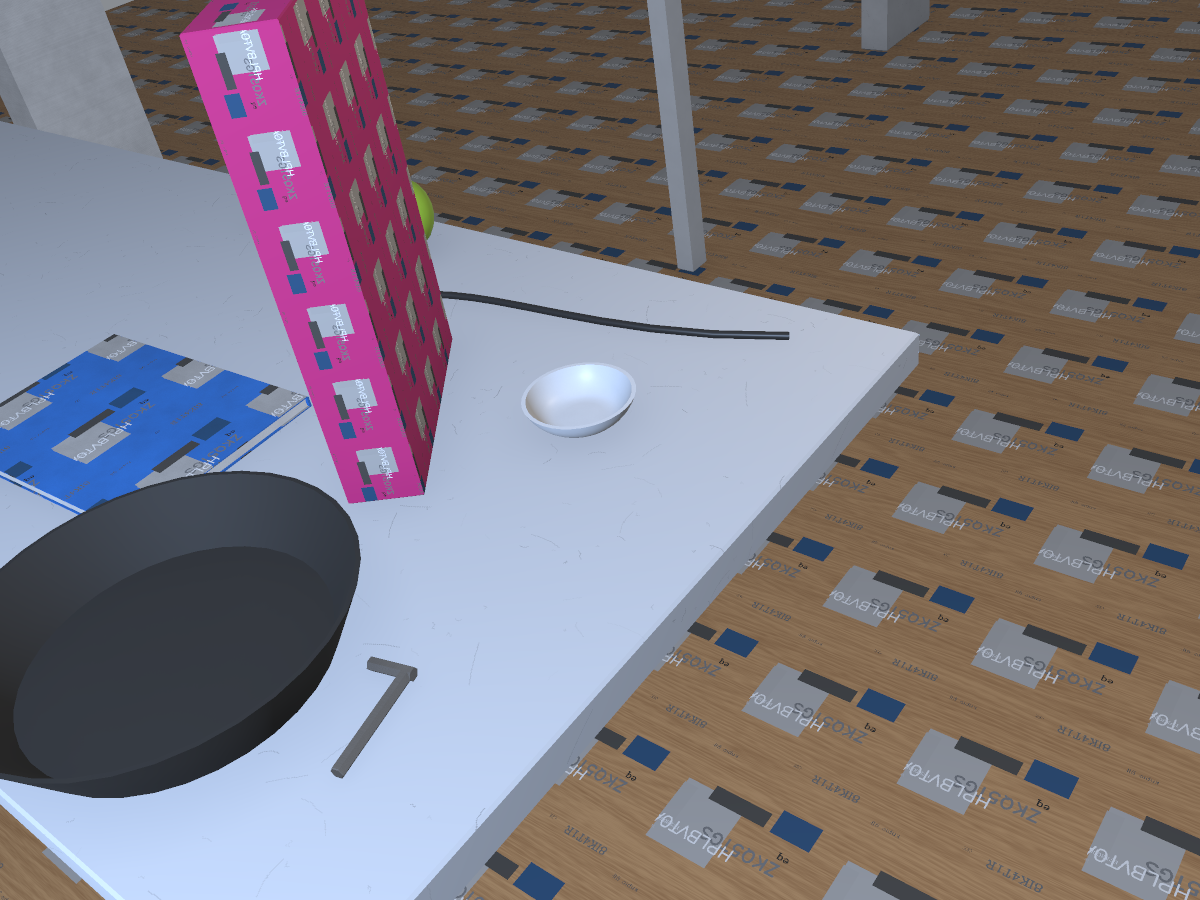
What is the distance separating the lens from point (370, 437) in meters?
0.725

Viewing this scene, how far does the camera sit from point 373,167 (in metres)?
0.724

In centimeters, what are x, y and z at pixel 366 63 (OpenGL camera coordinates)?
(-15.2, 25.2, -73.9)

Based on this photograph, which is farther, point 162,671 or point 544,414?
point 544,414

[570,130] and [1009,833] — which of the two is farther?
[570,130]

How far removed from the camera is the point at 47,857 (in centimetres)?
141.1

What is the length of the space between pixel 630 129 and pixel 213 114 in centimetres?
255.1

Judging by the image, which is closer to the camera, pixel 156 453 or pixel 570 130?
pixel 156 453

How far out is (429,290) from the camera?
848 mm

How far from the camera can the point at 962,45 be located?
317.9cm

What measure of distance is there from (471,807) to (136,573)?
1.010 ft

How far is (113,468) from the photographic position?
2.681 ft

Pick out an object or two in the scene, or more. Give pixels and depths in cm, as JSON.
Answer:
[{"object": "pan", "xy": [169, 631], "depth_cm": 67.8}]

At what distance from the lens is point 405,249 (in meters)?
0.786

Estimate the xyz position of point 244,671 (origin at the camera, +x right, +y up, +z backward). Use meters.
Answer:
(-0.202, -0.126, -0.642)

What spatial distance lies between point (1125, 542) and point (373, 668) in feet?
4.183

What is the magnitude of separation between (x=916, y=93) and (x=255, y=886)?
2.848 meters

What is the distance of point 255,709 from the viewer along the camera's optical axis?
0.562 metres
